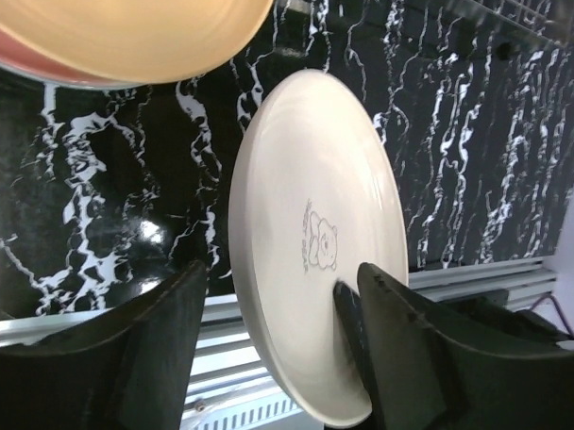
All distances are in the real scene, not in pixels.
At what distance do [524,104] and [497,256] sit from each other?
0.840 feet

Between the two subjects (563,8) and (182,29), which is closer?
(182,29)

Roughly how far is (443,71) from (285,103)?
344mm

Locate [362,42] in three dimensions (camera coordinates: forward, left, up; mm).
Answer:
(382, -79, 180)

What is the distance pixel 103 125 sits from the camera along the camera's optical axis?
0.906 ft

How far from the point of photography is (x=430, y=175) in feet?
1.605

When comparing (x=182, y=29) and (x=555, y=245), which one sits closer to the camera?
(x=182, y=29)

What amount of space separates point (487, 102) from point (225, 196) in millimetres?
411

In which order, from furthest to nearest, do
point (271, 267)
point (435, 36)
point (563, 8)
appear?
1. point (563, 8)
2. point (435, 36)
3. point (271, 267)

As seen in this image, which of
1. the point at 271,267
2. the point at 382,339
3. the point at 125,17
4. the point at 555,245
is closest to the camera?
the point at 382,339

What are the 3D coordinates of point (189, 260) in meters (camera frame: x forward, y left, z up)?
(0.338, 0.090, -0.042)

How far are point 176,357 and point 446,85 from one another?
0.480 meters

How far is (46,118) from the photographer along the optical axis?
0.257 m

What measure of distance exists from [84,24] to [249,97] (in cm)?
15.0

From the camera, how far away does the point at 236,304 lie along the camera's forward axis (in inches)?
14.84

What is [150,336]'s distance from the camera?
77 mm

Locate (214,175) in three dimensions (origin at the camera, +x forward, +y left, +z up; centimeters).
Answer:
(33.2, 6.5, 3.5)

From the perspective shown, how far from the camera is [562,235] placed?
76.2cm

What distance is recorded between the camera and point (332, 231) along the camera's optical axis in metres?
0.245

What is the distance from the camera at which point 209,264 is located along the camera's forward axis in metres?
0.131

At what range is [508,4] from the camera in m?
0.458

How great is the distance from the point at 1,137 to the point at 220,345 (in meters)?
0.259

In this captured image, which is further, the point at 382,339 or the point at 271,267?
the point at 271,267
